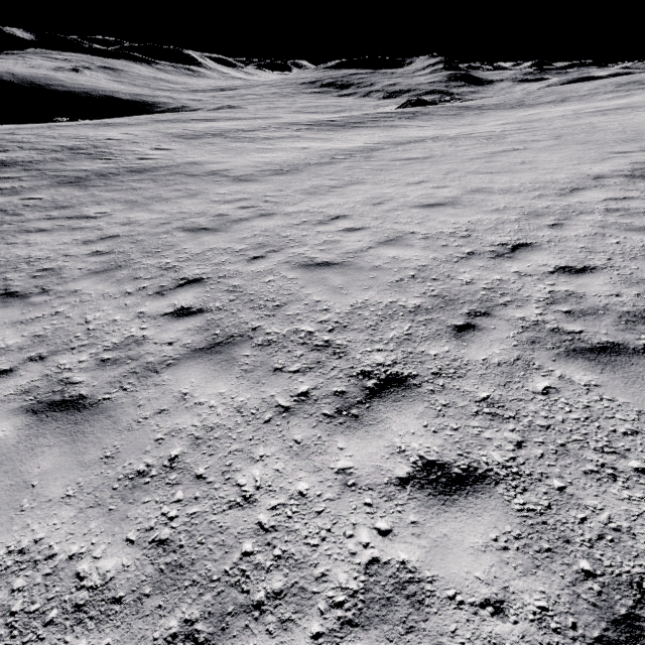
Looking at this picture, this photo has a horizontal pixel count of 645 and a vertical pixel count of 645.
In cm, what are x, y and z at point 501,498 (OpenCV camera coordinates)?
(129, 127, 232)

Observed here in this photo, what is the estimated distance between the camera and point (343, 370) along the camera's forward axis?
360 centimetres

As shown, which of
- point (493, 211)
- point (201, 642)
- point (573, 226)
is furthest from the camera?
point (493, 211)

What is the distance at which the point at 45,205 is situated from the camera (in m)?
10.8

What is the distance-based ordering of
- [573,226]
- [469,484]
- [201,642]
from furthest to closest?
[573,226] → [469,484] → [201,642]

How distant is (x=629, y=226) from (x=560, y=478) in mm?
5903

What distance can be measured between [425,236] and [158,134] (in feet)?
88.0

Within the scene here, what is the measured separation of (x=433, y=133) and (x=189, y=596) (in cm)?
2836

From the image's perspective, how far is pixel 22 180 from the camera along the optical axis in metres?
13.6

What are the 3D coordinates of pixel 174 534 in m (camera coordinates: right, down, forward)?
(-1.09, 1.56, 2.38)

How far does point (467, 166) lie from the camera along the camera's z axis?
11.7 metres

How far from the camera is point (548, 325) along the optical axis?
151 inches

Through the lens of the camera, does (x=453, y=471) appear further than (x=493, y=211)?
No

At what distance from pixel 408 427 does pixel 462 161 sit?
42.8 feet

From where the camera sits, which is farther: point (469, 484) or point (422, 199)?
point (422, 199)

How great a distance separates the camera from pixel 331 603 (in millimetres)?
1952

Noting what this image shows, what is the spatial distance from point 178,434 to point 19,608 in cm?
140

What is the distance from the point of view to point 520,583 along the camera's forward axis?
75.9 inches

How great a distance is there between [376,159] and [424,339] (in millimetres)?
13716

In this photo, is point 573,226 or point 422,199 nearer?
point 573,226

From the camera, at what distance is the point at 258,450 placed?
2.88m

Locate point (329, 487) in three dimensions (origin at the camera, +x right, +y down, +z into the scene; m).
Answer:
(0.05, 1.29, 2.53)

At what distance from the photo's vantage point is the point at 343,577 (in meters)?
2.05
